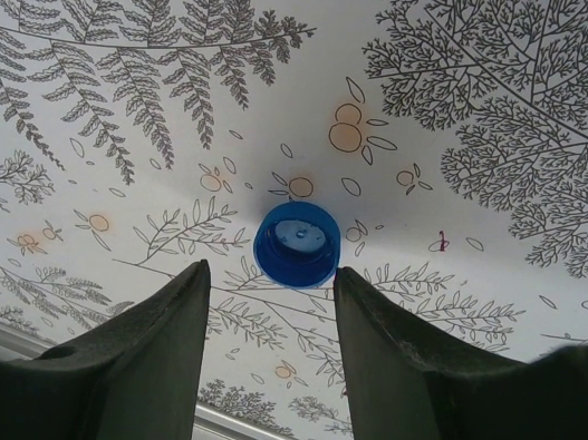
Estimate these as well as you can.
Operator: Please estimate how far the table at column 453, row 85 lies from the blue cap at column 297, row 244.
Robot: 0.08 m.
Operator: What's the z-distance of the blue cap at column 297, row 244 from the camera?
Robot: 0.17 m.
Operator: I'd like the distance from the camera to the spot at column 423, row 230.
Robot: 0.16 m.
